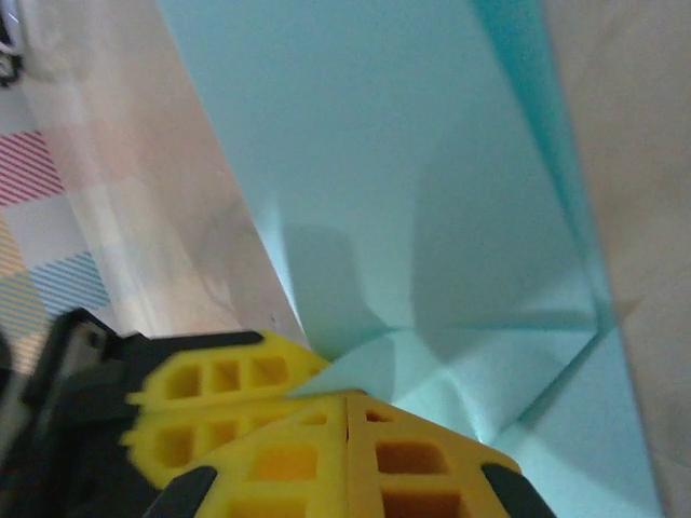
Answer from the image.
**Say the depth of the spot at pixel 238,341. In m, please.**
~0.130 m

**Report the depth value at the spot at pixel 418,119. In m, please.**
~0.082 m

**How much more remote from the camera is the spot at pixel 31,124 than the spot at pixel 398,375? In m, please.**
~0.443 m

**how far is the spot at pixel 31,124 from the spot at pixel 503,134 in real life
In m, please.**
~0.671 m

